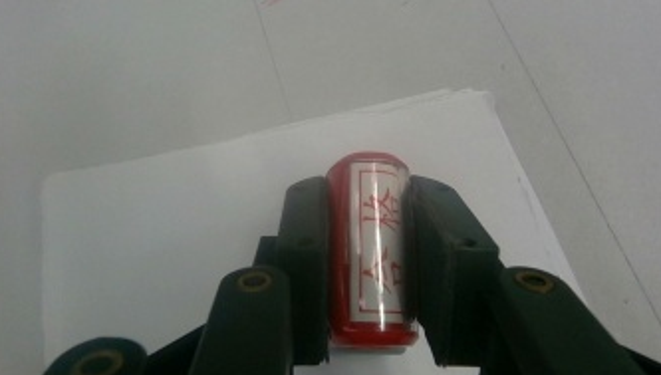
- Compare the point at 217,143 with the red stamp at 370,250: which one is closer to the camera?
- The red stamp at 370,250.
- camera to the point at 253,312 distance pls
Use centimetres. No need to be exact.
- 6 cm.
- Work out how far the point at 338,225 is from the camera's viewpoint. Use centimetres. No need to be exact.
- 10 cm.
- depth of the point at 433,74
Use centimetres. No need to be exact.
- 16 cm.
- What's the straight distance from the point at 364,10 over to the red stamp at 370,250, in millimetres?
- 114 mm.
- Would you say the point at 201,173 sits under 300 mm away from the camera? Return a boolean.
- True
